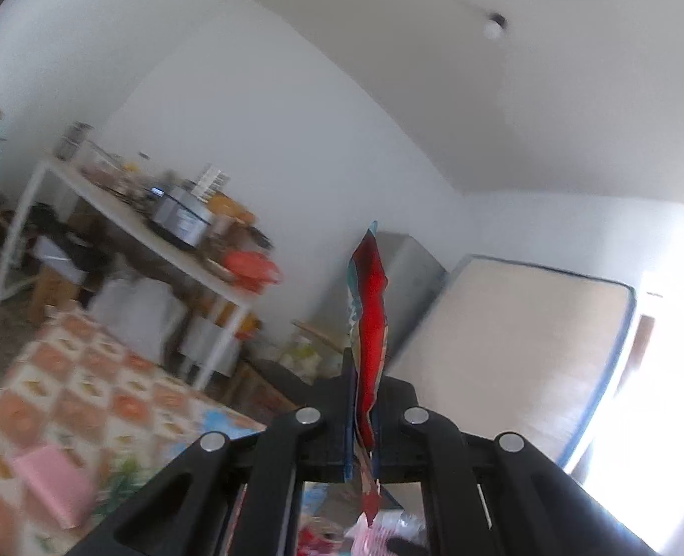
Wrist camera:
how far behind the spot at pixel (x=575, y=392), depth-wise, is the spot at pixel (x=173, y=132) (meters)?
0.80 meters
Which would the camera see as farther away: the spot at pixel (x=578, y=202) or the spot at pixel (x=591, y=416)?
the spot at pixel (x=578, y=202)
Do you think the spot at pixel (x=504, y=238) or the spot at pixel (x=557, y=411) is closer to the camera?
the spot at pixel (x=557, y=411)
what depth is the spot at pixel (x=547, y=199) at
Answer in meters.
2.23 meters
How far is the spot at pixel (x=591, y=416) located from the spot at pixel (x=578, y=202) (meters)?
1.79 meters
